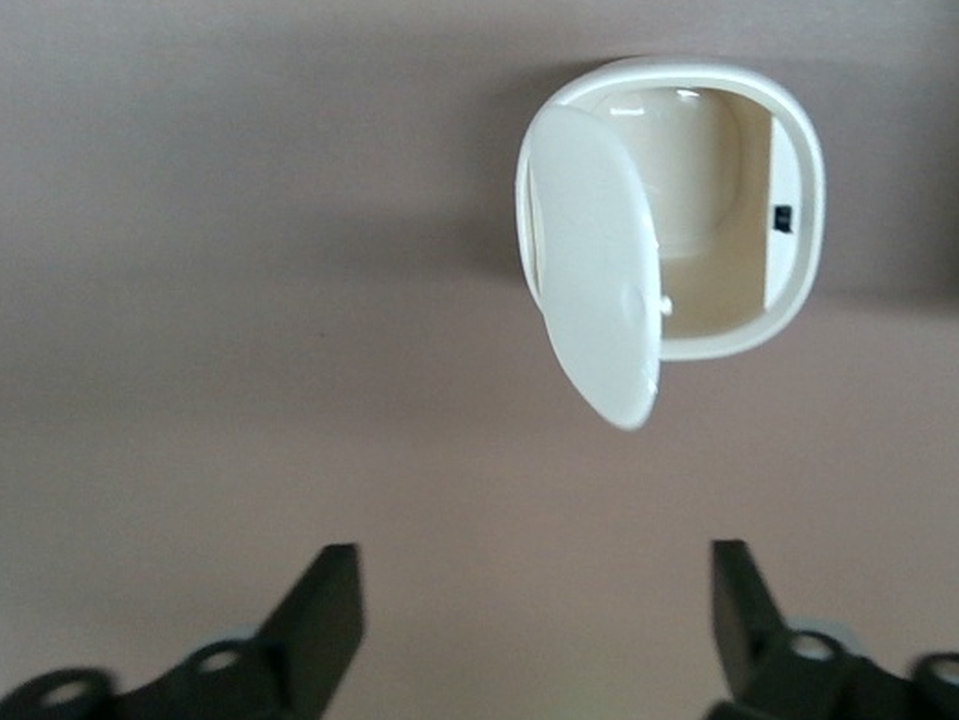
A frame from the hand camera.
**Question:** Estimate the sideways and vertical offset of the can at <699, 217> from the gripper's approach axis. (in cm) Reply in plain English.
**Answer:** To line the gripper up with the can at <699, 217> in its own frame, it should move 8 cm right and 7 cm up.

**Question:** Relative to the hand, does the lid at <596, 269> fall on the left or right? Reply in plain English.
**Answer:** From the hand's current position, the lid at <596, 269> is to the right.

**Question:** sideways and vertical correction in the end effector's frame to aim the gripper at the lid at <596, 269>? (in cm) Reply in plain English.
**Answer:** To line the gripper up with the lid at <596, 269> in its own frame, it should move 1 cm right and 5 cm up.

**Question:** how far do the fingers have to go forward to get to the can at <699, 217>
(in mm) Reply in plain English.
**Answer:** The fingertips would draw level with the can at <699, 217> after a forward move of 290 mm.

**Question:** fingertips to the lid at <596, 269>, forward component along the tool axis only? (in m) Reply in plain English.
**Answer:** To be level with the lid at <596, 269>, the gripper must still advance 0.11 m.

